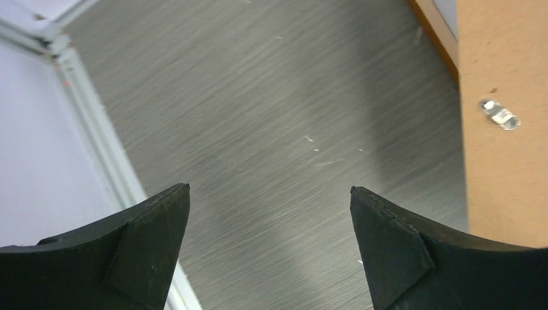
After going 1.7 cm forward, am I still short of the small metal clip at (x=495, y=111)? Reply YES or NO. YES
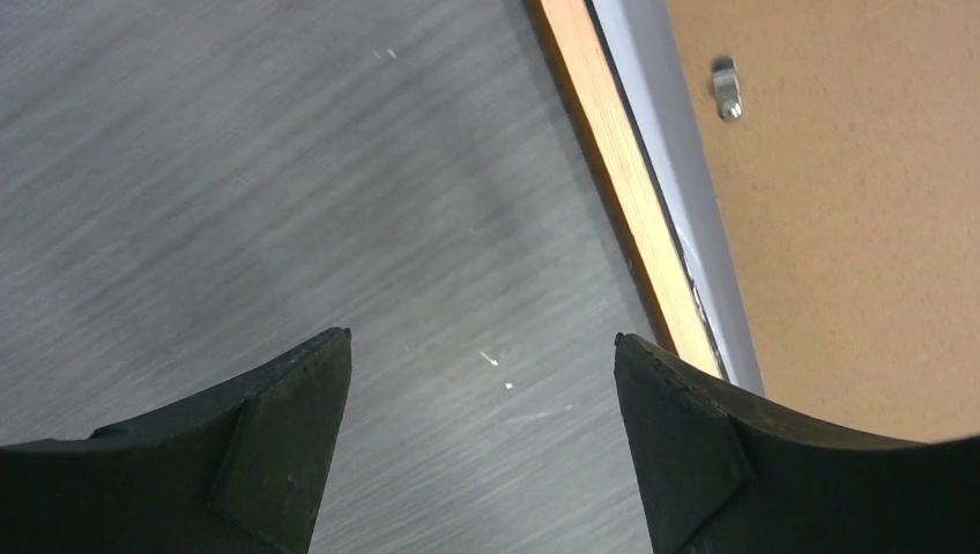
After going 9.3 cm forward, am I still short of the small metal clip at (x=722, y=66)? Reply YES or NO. YES
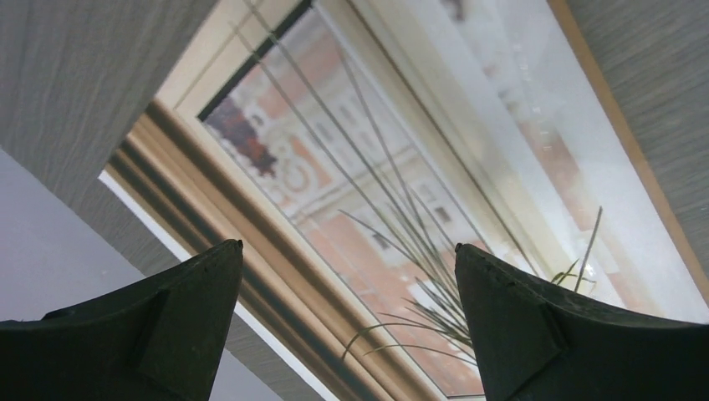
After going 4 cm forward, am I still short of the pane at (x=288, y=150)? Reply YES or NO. YES
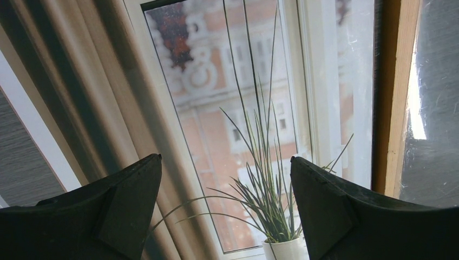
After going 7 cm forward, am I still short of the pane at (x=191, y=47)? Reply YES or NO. YES
